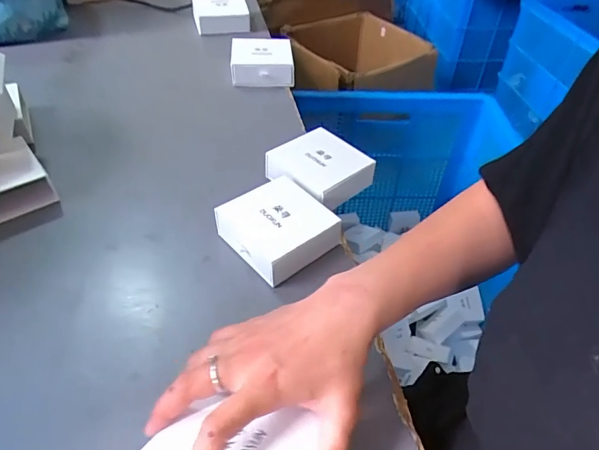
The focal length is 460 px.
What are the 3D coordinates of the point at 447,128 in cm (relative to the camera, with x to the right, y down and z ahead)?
(41.7, -27.1, 126.1)

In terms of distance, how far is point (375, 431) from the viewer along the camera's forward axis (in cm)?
34.8

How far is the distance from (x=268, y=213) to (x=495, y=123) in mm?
1053

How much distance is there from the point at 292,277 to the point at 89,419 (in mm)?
201

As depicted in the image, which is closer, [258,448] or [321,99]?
[258,448]

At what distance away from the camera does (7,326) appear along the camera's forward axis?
41.8 cm

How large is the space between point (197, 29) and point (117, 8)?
195mm

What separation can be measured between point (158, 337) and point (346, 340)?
0.19m

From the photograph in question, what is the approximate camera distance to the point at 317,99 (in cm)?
119.2

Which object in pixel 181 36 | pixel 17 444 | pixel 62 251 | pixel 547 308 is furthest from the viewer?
pixel 181 36

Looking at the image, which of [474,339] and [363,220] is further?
[363,220]

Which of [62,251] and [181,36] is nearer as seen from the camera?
[62,251]

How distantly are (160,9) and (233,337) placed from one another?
2.758ft

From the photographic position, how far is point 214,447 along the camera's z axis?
0.27 m

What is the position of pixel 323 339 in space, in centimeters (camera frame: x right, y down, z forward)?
(1.6, 7.6, 30.4)

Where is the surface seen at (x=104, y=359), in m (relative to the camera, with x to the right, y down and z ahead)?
(-0.164, 0.114, 0.400)

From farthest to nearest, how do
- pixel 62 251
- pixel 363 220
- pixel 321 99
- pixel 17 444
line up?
pixel 363 220 → pixel 321 99 → pixel 62 251 → pixel 17 444

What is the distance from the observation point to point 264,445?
0.30 metres

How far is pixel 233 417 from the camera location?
0.28 metres

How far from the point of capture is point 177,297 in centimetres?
44.3

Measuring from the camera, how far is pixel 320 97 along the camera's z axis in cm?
118.6

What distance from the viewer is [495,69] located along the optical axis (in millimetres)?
2279

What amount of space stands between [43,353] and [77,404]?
0.200ft
